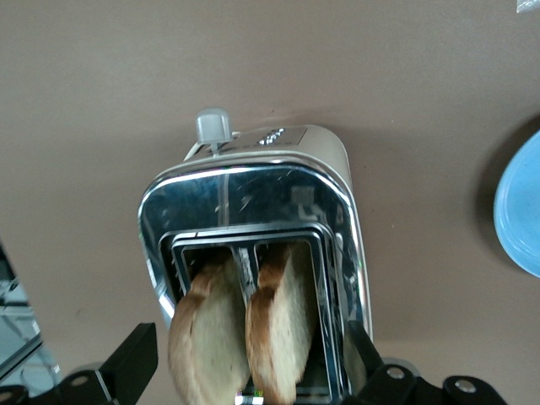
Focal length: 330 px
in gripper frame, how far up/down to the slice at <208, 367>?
down: 50mm
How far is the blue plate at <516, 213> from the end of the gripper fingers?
327mm
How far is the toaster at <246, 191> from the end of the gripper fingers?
79mm
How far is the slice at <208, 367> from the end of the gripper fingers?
76mm
